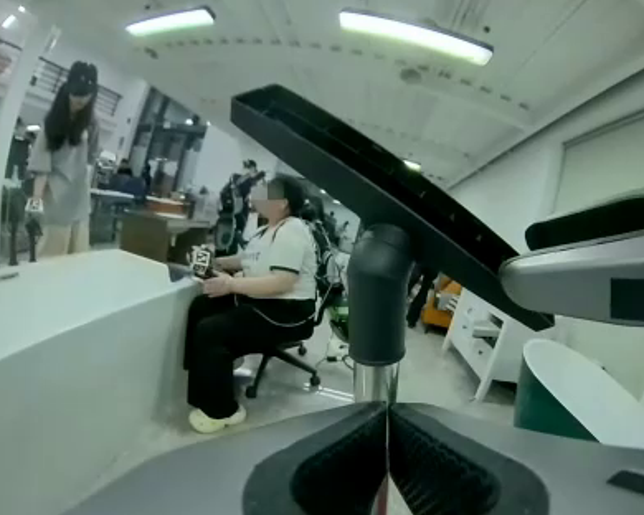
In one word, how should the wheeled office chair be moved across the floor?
Rolled
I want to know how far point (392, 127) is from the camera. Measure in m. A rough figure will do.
4.1m
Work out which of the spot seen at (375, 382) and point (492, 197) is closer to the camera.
the spot seen at (375, 382)
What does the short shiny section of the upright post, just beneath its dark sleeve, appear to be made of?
Polished metal
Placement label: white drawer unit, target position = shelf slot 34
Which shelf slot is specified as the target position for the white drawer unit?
The target position for the white drawer unit is shelf slot 34.
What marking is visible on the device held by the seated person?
The device bears a black-and-white square marker resembling a printed code.
